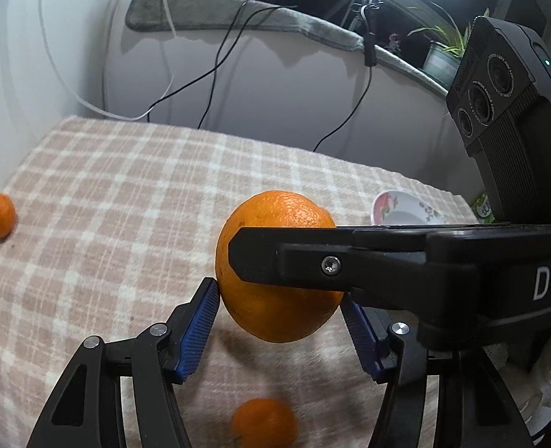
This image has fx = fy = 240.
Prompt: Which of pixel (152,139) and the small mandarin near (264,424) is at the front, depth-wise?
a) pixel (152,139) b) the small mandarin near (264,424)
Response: b

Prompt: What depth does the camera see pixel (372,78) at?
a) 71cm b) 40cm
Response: b

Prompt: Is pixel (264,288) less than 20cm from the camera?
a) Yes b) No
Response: a

